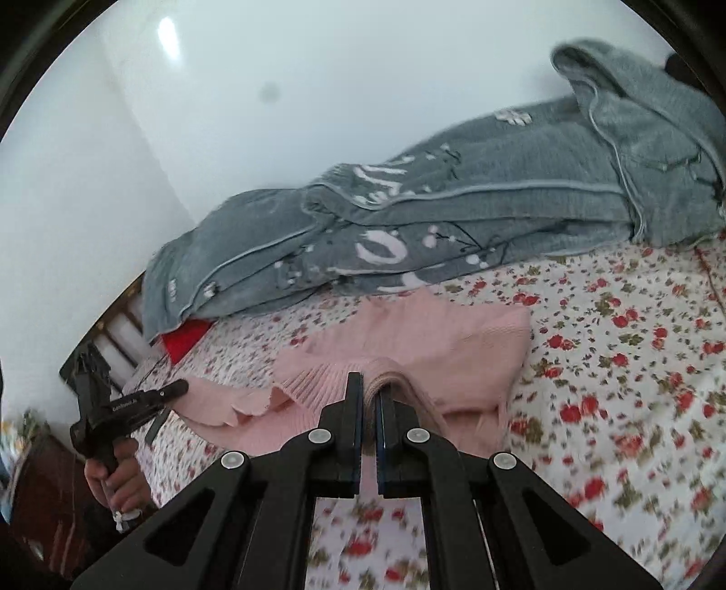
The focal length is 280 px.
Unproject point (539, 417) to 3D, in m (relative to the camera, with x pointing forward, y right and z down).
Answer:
(0.215, 0.162, 0.102)

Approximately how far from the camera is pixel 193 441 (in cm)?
43.2

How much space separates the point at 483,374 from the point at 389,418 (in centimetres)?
22.0

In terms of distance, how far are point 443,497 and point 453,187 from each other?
45.7 cm

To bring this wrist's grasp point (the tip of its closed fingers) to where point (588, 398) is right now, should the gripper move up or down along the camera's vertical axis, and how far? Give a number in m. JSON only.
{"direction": "down", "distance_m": 0.049}

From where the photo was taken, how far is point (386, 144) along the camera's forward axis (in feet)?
2.204

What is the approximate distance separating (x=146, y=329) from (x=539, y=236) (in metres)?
1.175

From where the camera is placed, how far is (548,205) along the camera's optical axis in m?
0.336

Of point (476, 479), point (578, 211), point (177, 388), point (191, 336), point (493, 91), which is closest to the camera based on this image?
point (476, 479)

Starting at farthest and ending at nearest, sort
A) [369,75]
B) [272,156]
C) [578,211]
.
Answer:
[272,156]
[369,75]
[578,211]

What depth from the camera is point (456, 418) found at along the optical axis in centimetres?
25.6

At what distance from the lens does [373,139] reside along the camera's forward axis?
673mm

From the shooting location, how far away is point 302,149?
0.746 m

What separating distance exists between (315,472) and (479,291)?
0.402 m

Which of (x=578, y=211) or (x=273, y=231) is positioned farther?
(x=273, y=231)

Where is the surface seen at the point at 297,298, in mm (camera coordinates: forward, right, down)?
(696, -179, -27)

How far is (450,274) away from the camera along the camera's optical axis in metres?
0.469

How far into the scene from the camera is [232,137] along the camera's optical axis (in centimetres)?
77.9

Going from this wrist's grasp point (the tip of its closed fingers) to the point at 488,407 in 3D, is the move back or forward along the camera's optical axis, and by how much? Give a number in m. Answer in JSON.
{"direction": "forward", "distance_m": 0.115}

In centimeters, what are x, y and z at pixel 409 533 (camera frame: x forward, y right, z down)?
(18.6, 3.6, 19.5)

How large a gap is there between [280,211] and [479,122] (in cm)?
53.3

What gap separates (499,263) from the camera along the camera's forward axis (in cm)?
42.4

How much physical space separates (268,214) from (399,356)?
505 millimetres

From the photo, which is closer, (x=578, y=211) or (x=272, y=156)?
(x=578, y=211)

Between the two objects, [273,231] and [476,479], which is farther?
[273,231]

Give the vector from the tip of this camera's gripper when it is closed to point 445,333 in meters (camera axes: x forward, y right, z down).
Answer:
(0.235, 0.102, -0.005)

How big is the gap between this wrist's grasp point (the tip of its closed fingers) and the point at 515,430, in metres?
0.181
